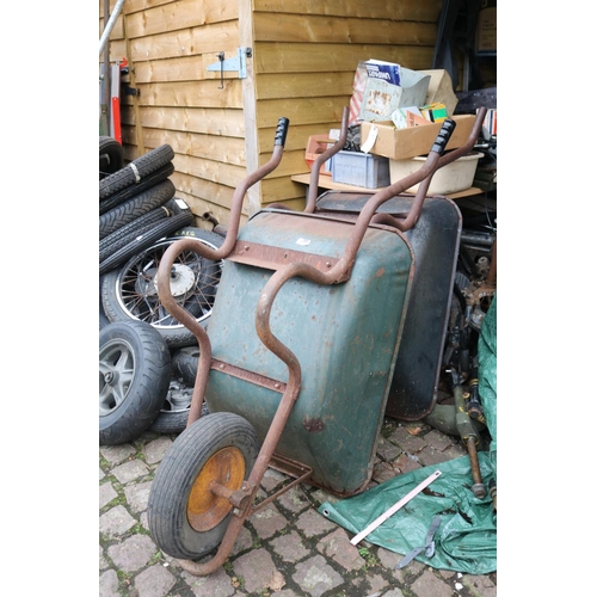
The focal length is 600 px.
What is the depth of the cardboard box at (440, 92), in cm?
399.0
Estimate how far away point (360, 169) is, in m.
3.586
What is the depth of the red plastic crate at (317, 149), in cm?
402.7
